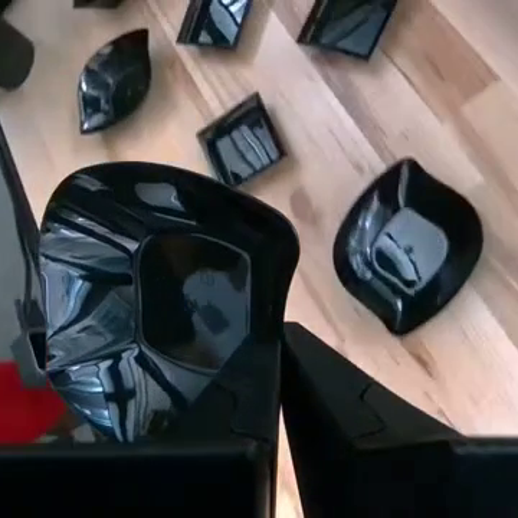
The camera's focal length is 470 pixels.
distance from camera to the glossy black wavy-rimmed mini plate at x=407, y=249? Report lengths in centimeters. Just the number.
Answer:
29.0
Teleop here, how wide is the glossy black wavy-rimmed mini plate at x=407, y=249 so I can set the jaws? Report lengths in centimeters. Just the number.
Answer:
8.2
